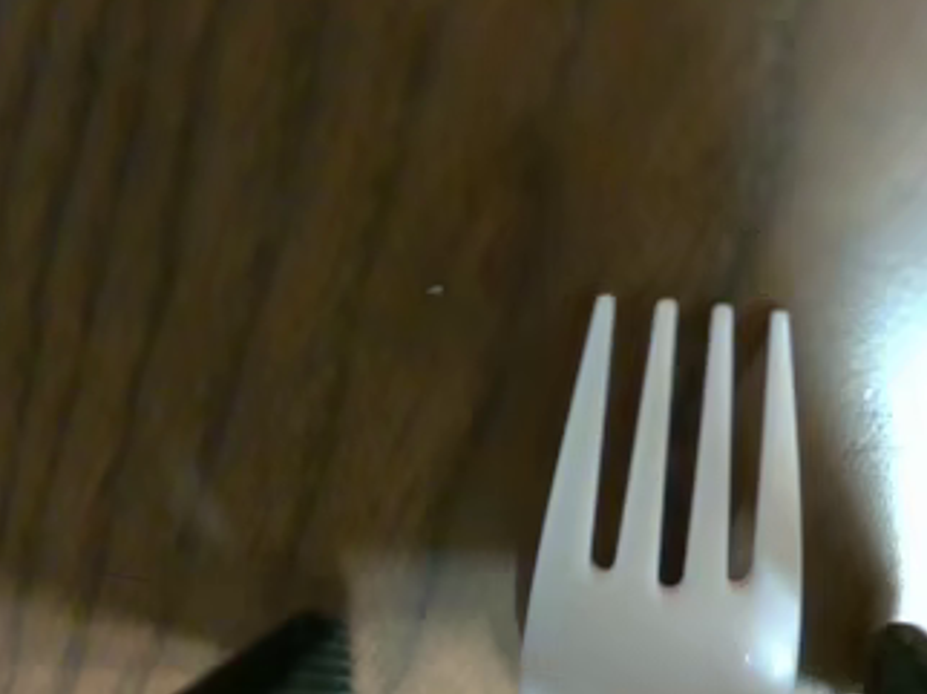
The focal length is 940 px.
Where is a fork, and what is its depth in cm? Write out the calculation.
Pixel: (657, 660)
Edge pixels: (534, 581), (799, 594)
Size in pixels = sqrt((799 - 534)^2 + (594 - 581)^2) = 265 px
True size: about 2.6 cm
Distance from the camera = focal length * true size / size in pixels = 940 * 2.6 / 265 = 9.2 cm
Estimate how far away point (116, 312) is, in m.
0.083
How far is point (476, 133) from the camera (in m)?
0.077
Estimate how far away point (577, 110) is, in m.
0.076
